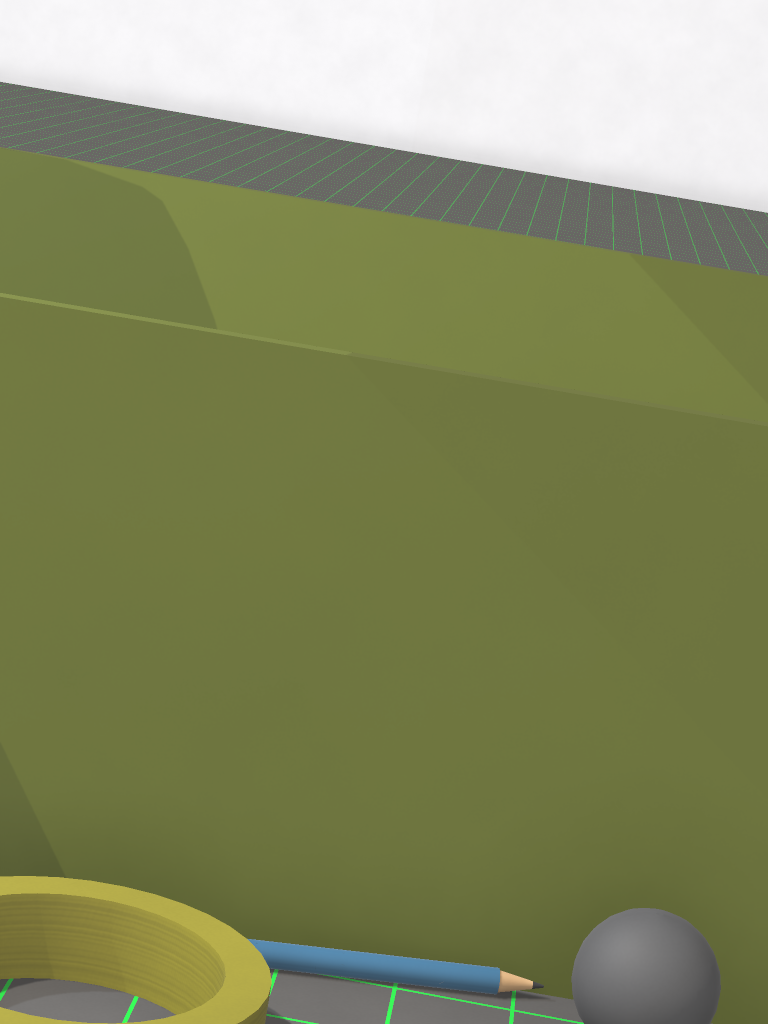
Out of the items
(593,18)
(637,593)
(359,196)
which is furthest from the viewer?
(593,18)

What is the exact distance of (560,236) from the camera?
2.819 meters

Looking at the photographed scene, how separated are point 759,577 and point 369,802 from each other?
124 mm

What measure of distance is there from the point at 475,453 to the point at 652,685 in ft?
0.264

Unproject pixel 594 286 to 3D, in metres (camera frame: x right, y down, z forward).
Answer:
(0.089, -0.096, 1.044)

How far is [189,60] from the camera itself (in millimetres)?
3716

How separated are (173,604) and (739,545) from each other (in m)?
0.155

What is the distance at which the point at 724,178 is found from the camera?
368.1cm

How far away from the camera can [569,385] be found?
105.3 centimetres

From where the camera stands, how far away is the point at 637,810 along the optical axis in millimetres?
680

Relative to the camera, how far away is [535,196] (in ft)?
10.813

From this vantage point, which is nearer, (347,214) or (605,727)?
(605,727)

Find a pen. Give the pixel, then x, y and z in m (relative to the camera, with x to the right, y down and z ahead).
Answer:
[390,968], at (0.002, 0.126, 0.680)

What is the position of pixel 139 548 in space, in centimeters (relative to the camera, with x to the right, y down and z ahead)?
(-6.7, 1.0, 67.1)

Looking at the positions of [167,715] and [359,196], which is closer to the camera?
[167,715]

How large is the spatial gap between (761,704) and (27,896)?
0.204m

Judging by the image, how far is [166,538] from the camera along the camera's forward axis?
670 mm

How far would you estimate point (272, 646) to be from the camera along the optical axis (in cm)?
67.5
